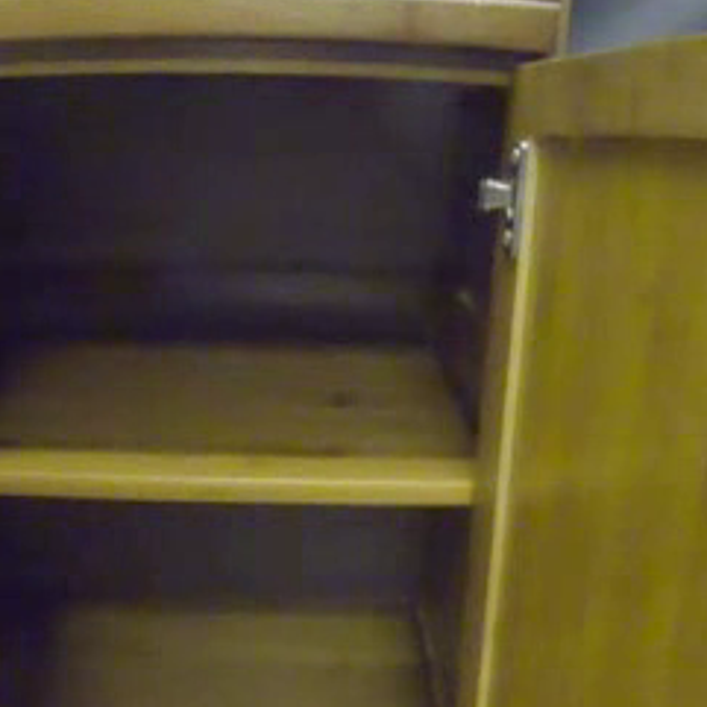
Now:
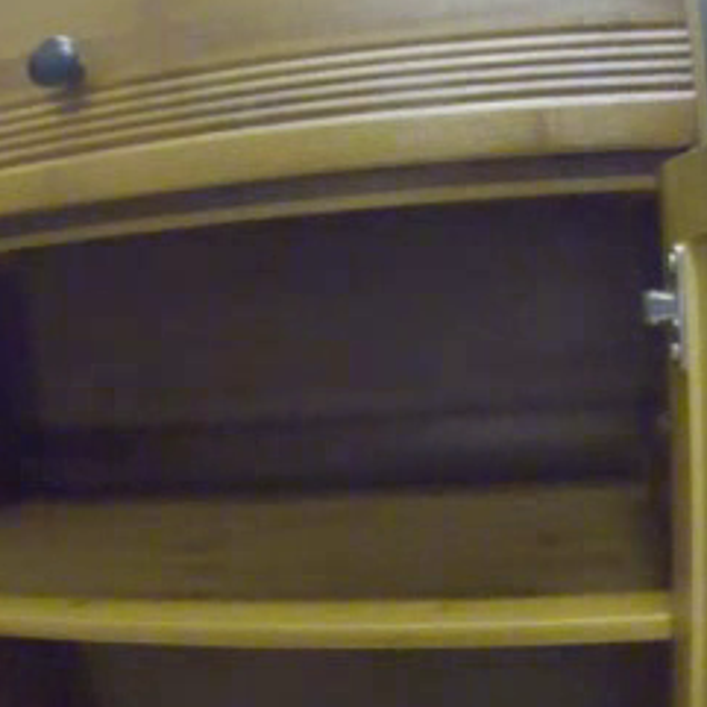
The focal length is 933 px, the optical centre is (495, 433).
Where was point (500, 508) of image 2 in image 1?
[296, 374]
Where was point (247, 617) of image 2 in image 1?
[64, 470]
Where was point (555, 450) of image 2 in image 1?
[354, 312]
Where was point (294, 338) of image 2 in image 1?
[100, 196]
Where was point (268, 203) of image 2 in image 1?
[130, 63]
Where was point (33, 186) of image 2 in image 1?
out of view
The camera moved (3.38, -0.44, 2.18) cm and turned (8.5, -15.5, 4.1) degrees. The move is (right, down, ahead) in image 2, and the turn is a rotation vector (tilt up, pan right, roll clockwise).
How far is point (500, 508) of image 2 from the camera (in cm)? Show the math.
Match in image 1: (296, 374)
Lens distortion: too large to triangulate
Estimated depth ≈ 62.3 cm
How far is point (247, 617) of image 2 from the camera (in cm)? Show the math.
Match in image 1: (64, 470)
Lens distortion: too large to triangulate
Estimated depth ≈ 44.5 cm
